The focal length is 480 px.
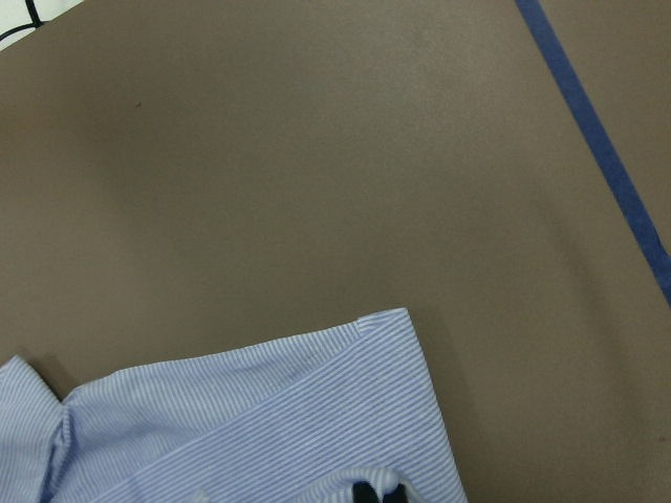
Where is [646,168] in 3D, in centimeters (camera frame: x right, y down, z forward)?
(14.8, -3.9, 23.1)

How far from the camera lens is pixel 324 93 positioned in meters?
0.27

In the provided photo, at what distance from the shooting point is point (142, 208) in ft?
0.92

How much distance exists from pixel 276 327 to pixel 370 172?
3.81 inches

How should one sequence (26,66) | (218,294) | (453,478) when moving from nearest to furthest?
(453,478) < (218,294) < (26,66)

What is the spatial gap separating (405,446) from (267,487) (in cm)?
7.6

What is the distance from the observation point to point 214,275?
269 mm

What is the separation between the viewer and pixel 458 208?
0.25 m

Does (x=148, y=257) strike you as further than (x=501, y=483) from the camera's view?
Yes

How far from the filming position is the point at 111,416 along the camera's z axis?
0.885ft

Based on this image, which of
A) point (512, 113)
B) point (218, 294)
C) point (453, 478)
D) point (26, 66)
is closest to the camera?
point (453, 478)

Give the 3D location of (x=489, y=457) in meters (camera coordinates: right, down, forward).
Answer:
(0.074, 0.100, 0.234)

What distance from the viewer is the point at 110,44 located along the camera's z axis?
295mm

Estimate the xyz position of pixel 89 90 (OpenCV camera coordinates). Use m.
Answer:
(-0.151, -0.097, 0.295)

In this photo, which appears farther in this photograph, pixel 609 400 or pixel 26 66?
pixel 26 66

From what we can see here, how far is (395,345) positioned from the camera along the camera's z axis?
23.5 centimetres

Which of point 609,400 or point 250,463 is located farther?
point 250,463

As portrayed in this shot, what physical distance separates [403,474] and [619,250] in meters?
0.15

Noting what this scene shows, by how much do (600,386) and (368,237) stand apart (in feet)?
0.43

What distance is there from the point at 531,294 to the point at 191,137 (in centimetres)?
20.3

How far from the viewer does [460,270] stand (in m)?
0.24

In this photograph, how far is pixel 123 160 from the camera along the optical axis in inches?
11.29

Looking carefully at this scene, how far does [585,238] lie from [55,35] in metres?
0.33
